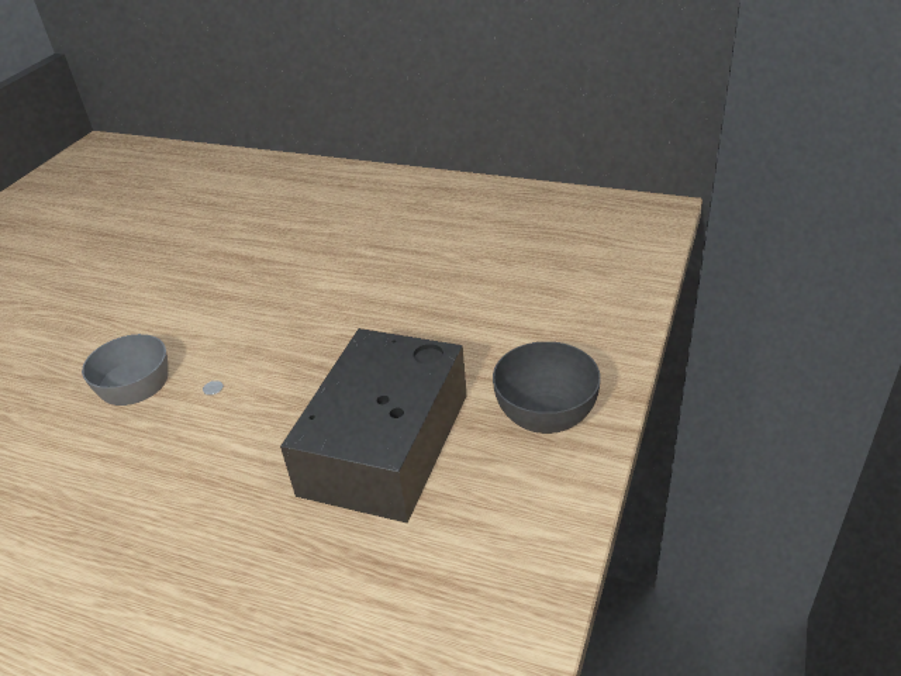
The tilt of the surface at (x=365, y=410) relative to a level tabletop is 0 deg.
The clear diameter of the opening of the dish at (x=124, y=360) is 3 in.
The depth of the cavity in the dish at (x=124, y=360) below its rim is 1 in.
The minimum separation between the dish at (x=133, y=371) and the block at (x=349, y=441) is 8 in.
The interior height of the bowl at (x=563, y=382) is 2 in.
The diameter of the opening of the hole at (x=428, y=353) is 1 in.
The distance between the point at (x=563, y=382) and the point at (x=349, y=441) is 9 in.
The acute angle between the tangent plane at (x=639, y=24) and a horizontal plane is 90 deg.
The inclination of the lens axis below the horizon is 39 deg.
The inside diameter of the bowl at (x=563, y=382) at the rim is 4 in.
